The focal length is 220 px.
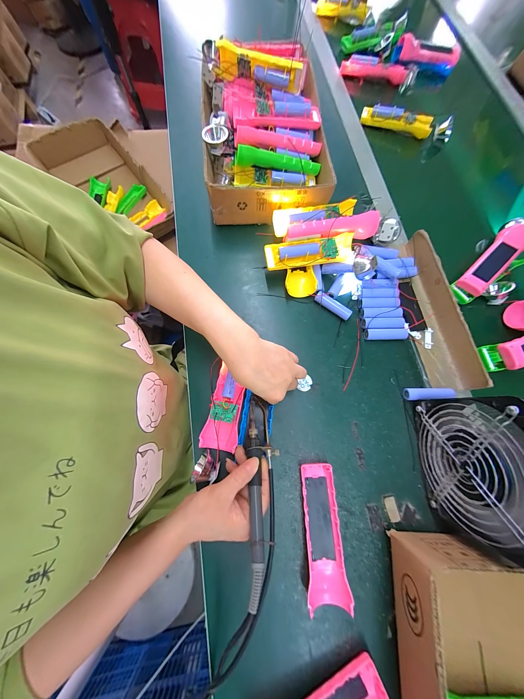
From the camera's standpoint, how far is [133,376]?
7.75 inches

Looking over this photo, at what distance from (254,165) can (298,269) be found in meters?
0.22

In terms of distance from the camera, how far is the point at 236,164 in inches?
16.09

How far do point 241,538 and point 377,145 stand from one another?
2.642 ft

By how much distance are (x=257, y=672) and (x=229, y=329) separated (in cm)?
40.4

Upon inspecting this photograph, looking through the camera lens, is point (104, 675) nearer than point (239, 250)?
No

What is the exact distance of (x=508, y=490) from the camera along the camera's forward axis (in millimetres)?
207

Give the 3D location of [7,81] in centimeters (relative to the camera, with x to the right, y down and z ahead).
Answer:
(-156.3, -165.0, 135.4)

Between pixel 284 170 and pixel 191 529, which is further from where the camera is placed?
pixel 284 170

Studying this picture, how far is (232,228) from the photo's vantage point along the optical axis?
0.42 meters

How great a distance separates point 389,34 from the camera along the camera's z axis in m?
0.54

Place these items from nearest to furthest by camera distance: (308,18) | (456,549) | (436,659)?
(436,659), (456,549), (308,18)

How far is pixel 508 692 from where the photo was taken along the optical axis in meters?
0.25

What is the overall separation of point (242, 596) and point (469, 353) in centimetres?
44.8

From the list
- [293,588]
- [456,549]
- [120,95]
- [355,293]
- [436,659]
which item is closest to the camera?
[436,659]

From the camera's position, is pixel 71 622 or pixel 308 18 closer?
pixel 71 622

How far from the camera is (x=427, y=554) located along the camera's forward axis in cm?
23.6

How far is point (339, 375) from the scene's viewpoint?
0.35m

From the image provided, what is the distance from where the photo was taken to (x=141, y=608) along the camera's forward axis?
0.81m

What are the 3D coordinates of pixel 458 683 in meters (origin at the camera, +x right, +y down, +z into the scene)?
(0.219, 0.373, 0.246)

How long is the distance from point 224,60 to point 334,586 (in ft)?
2.78

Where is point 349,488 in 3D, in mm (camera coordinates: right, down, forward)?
(123, 194, 309)

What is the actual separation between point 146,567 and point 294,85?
757 mm
